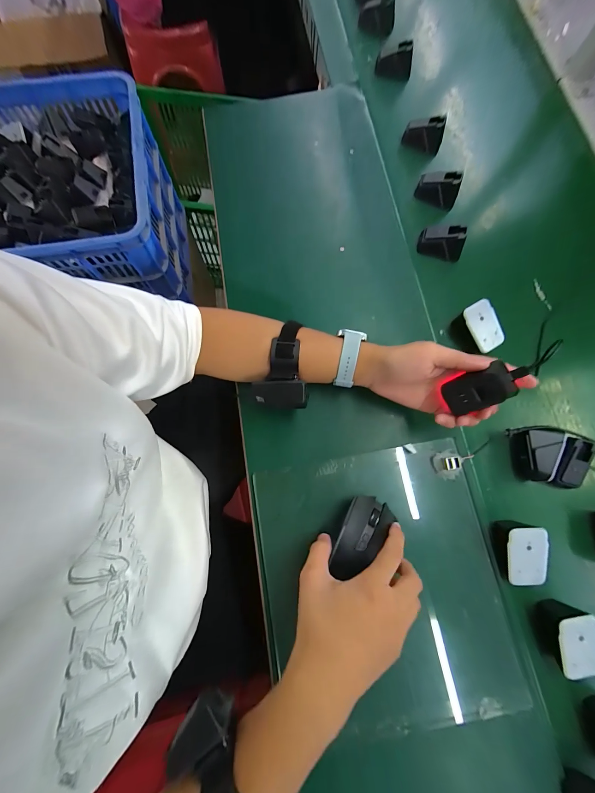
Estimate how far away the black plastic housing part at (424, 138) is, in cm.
52.3
